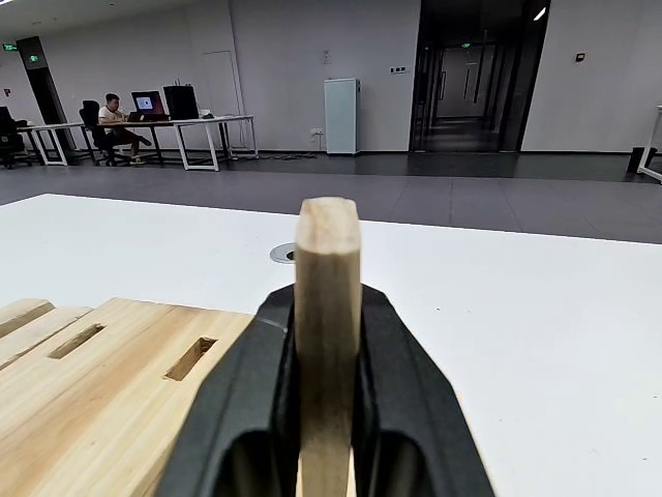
1. how far is the point at <32, 420> from the point at <311, 339> in real life
A rough figure will do.
~143mm
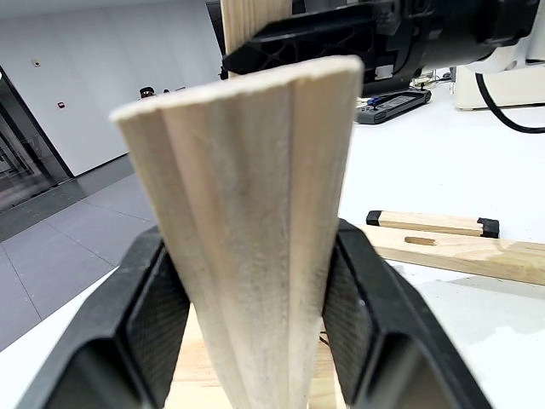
2. how far is the point at <275, 292> from the point at <429, 22> in real life
A rough figure will do.
~130mm
